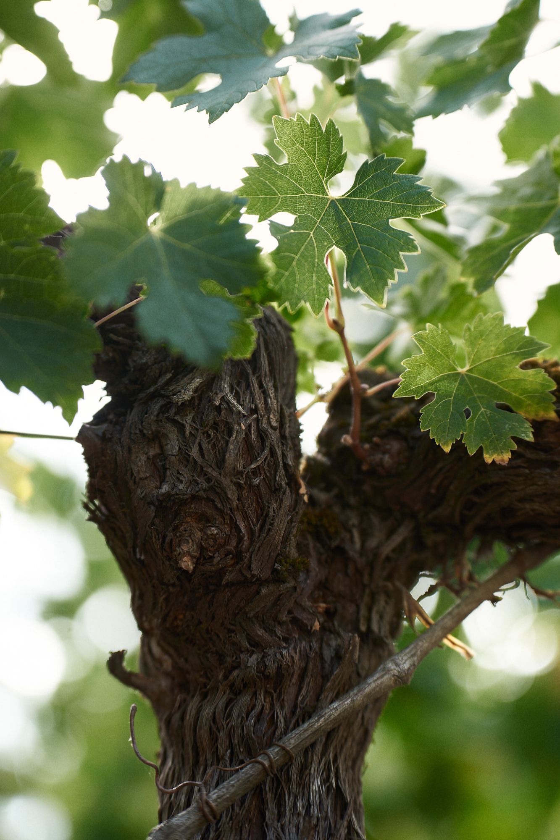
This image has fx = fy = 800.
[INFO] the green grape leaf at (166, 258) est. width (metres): 0.065
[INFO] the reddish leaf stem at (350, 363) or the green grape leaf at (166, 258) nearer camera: green grape leaf
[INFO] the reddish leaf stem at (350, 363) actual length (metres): 0.092
